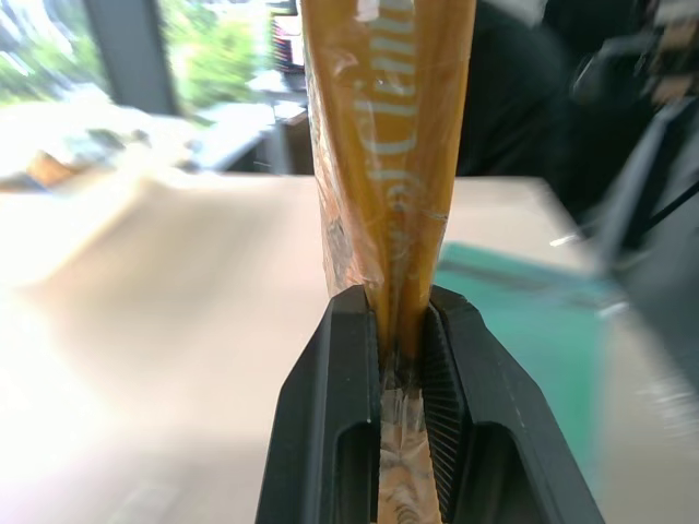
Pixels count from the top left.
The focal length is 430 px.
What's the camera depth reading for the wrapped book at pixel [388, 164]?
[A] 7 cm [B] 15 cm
A

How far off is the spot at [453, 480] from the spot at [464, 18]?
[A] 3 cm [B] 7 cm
B

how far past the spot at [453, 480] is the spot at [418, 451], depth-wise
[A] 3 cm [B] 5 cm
A

